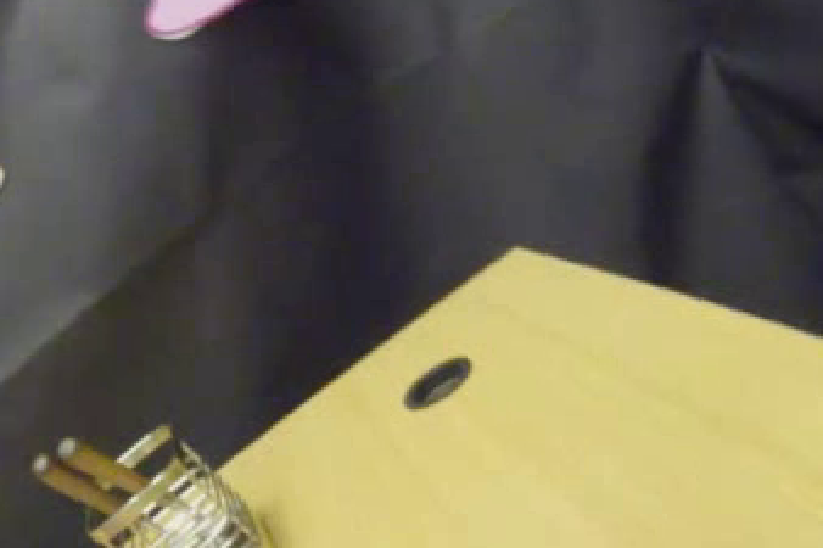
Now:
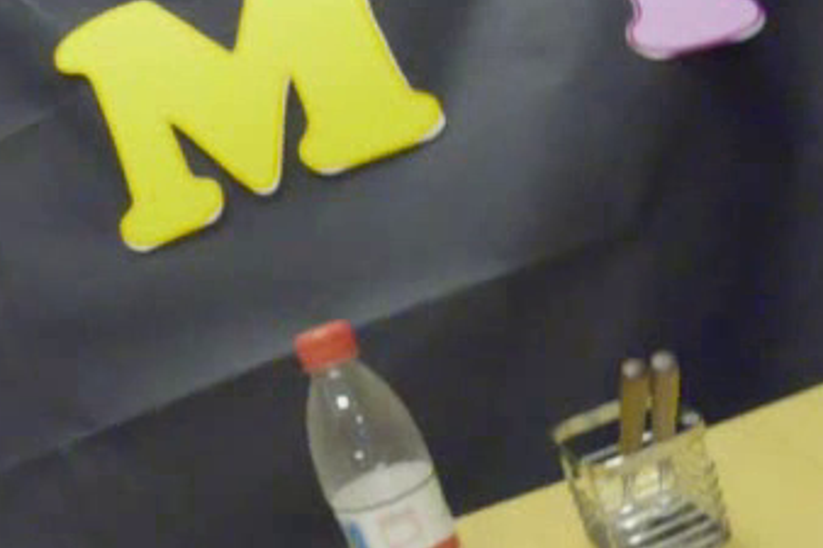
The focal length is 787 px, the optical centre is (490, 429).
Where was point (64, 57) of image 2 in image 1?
out of view
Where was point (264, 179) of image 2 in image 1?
out of view
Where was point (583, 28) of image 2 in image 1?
[106, 33]
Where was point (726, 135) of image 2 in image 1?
[287, 83]
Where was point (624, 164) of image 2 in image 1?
[174, 154]
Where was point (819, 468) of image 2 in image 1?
[379, 430]
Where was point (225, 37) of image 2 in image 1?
out of view
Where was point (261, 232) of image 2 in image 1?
out of view
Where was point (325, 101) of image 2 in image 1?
out of view
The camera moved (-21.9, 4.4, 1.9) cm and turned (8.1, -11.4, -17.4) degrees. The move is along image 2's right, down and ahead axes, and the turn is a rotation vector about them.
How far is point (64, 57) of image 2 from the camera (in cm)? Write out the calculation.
In image 1: out of view, so can't triangulate
Depth by eye ~ 67.3 cm
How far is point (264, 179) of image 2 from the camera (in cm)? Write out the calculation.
In image 1: out of view, so can't triangulate
Depth by eye ~ 74.1 cm
